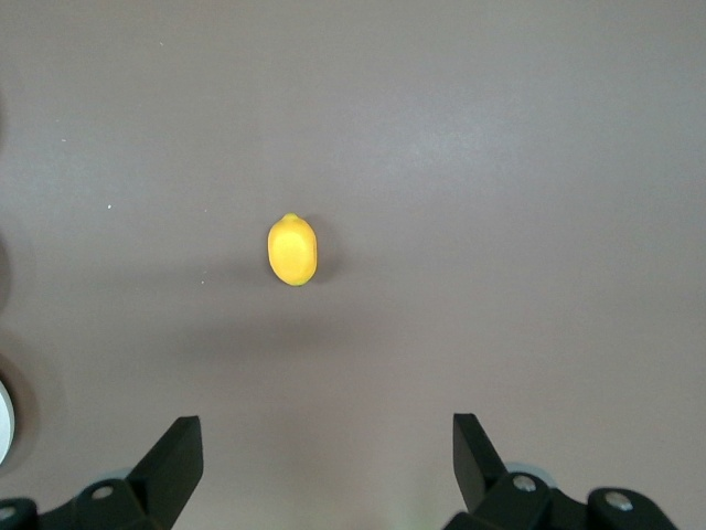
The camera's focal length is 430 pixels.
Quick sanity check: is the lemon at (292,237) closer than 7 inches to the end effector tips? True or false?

false

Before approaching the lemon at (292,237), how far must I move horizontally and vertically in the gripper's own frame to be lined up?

2.4 inches to the left and 2.1 inches up

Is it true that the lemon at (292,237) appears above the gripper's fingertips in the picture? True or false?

true

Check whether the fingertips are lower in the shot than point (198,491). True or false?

false

